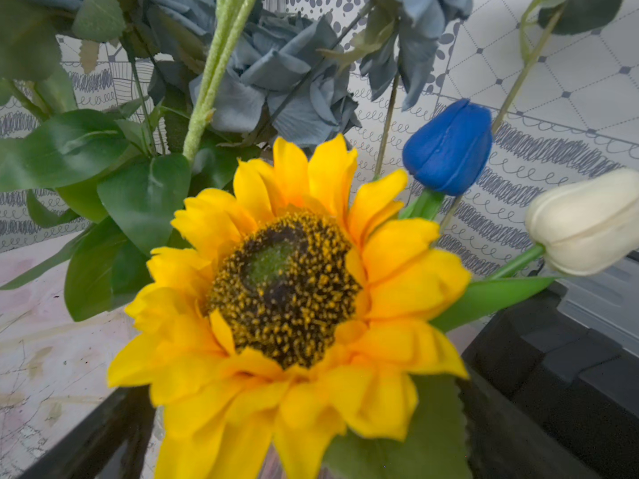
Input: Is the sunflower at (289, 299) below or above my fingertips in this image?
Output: above
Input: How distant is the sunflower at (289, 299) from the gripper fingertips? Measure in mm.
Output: 34
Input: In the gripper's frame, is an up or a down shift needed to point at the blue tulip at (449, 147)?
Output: up
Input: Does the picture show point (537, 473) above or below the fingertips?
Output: below
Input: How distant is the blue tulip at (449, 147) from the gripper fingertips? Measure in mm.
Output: 112
